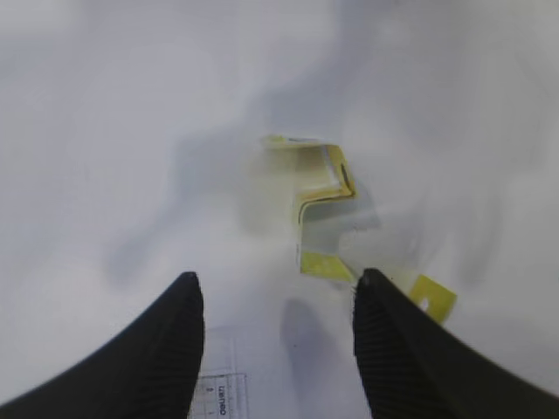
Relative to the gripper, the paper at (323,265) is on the right.
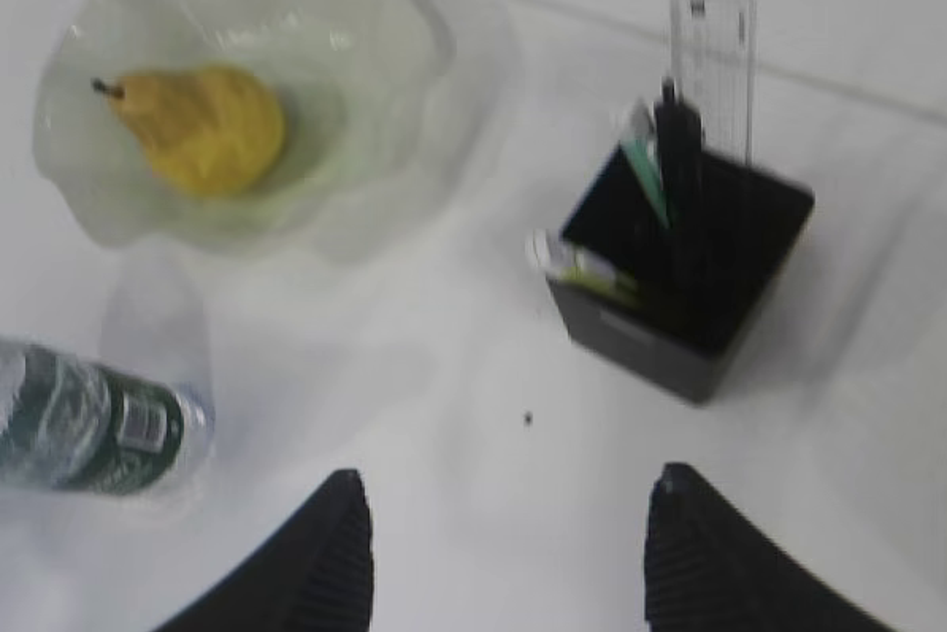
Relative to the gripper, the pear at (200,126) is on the left.
